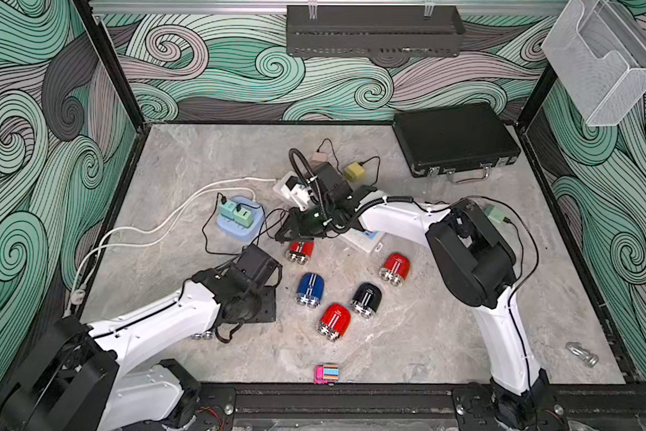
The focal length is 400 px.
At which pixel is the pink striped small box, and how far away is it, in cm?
(323, 375), 76.6 cm
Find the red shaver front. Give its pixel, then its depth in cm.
(335, 320), 82.9 cm
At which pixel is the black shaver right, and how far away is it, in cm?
(366, 301), 85.5 cm
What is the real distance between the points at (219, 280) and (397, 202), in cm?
31.5
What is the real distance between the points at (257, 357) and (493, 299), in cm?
48.5
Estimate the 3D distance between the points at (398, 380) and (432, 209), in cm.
40.0
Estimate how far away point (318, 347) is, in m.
0.828
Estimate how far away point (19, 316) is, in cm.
77.4
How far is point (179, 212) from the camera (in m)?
1.026
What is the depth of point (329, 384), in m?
0.777
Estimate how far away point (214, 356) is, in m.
0.819
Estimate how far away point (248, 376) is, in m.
0.794
